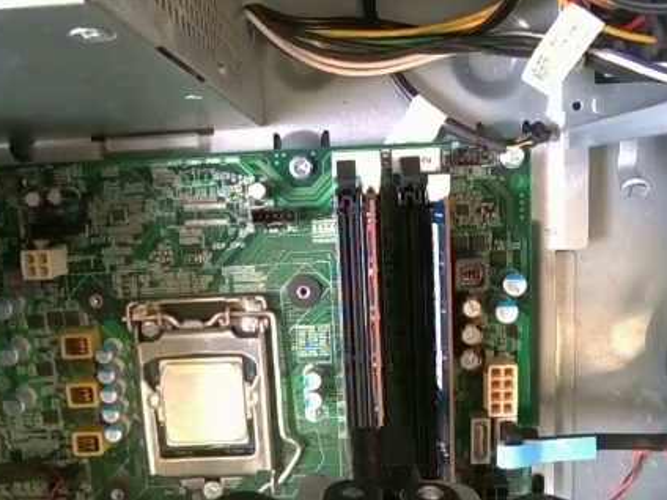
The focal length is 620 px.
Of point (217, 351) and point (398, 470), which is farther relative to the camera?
point (217, 351)

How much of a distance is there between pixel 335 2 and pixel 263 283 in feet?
0.330

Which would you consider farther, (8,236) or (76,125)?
(8,236)

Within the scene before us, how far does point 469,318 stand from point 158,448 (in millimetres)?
121

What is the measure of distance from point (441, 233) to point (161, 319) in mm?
101

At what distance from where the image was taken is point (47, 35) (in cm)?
8.6

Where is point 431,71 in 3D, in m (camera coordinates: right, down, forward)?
(0.034, -0.062, 0.221)

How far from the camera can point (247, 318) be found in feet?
0.719

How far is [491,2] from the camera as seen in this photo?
218 mm

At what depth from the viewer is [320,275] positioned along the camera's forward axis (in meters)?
0.219

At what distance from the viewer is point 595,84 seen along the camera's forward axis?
0.706ft

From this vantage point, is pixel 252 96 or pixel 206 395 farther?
pixel 206 395

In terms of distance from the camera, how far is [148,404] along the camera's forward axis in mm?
220

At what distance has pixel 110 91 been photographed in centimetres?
13.3

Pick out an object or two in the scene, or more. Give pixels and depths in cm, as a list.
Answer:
- green motherboard [222, 228]: 21.8 cm
- grey power supply [18, 8]: 7.4 cm

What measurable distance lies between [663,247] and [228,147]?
0.165 meters

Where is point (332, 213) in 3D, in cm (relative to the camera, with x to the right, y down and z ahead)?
(0.0, -1.3, 21.7)

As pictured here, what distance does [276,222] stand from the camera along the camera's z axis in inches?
8.29
